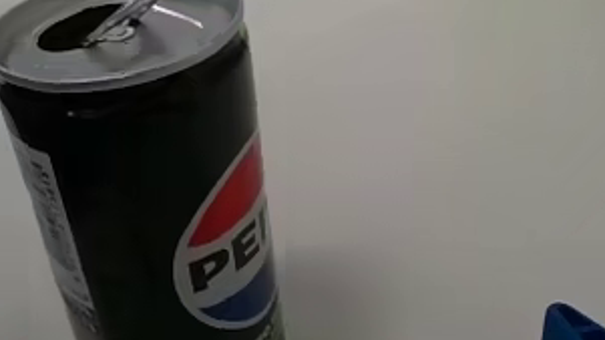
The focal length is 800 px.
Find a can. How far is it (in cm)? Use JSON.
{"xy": [145, 198], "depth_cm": 14.9}
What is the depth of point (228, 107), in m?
0.150
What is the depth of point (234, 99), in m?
0.152
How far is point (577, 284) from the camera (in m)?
0.221
